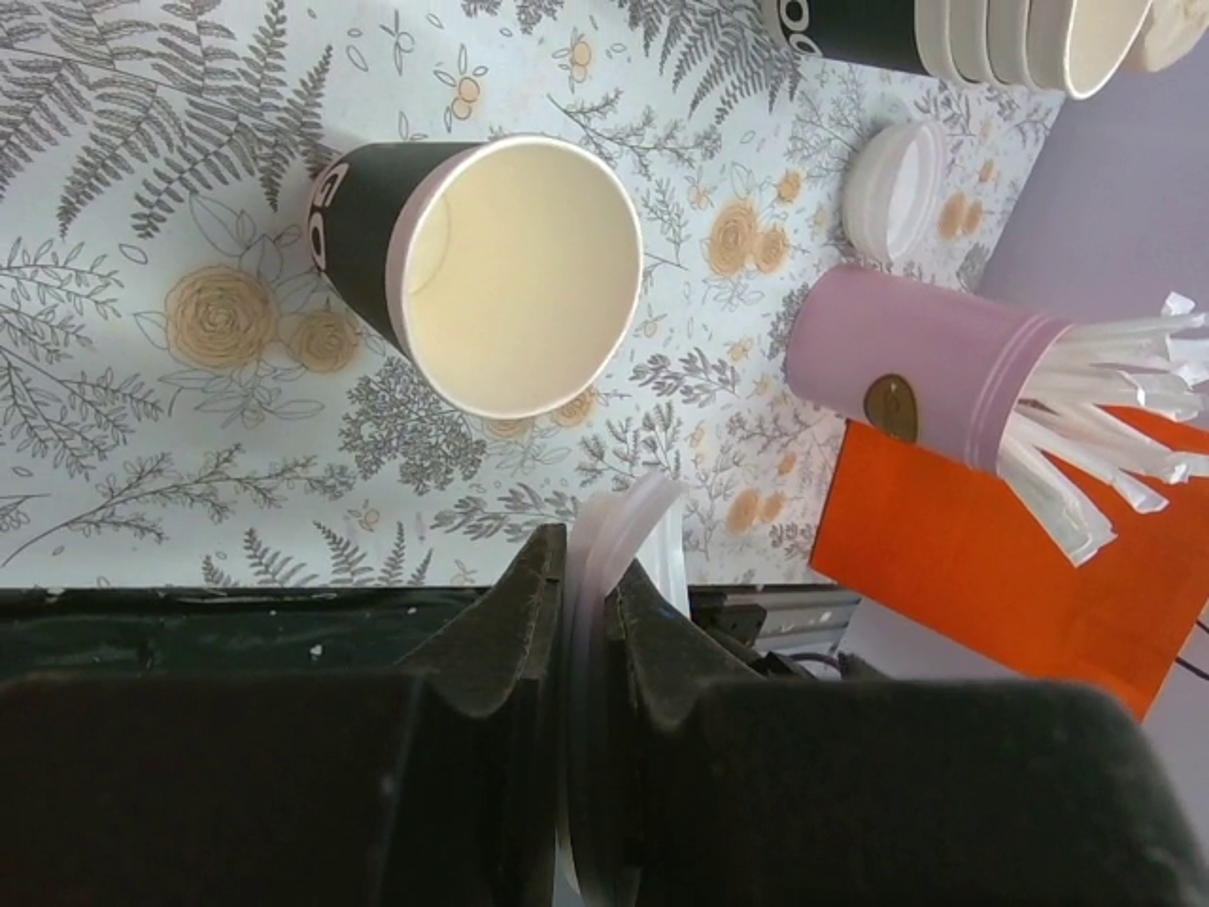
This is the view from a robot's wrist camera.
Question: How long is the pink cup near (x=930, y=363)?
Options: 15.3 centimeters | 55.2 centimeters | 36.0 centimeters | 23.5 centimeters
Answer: 15.3 centimeters

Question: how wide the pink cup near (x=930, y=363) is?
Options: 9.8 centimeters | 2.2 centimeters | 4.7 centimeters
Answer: 9.8 centimeters

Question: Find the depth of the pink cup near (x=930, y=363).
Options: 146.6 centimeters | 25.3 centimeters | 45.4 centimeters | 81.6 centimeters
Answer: 45.4 centimeters

